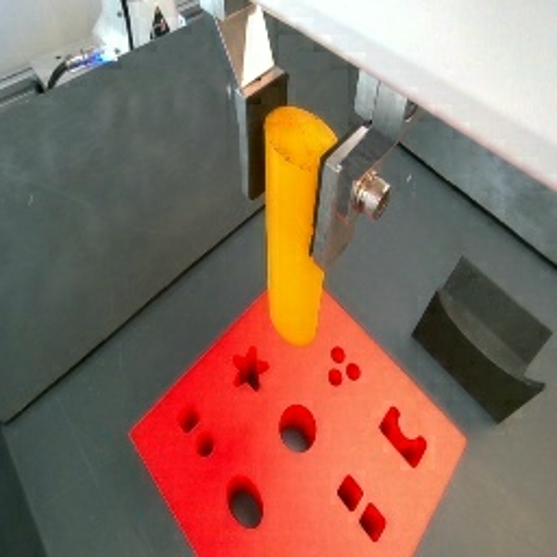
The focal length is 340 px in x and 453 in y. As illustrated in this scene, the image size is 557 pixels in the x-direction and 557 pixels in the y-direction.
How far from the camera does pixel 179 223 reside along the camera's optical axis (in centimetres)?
44.4

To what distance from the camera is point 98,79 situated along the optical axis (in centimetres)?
37.7

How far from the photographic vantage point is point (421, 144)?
1.863 feet

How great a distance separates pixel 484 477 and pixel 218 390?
29.0 cm

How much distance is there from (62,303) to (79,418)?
97 millimetres

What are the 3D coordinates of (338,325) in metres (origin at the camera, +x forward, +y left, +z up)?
(0.377, -0.073, -0.037)

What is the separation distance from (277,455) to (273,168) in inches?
9.13

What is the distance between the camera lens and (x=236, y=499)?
327 millimetres

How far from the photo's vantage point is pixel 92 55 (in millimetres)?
616

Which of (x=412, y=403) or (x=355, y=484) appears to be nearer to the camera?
(x=355, y=484)

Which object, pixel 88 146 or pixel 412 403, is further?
pixel 88 146

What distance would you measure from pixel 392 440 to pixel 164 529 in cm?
23.4

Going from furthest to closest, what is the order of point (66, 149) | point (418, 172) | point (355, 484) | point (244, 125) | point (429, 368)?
point (418, 172) > point (429, 368) > point (66, 149) > point (355, 484) > point (244, 125)

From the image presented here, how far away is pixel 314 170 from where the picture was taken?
0.13 metres

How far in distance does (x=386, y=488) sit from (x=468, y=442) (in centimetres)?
13.8

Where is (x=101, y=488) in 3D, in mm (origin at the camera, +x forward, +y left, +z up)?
(336, 170, -155)

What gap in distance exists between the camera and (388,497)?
11.82 inches

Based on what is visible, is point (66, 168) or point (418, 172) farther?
point (418, 172)

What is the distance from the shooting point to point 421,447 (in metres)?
0.33

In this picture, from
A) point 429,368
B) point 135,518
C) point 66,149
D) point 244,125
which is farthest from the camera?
point 429,368

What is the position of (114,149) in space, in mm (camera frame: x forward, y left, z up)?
(394, 183, 115)

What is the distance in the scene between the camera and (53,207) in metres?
0.37

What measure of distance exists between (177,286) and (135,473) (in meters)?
0.18
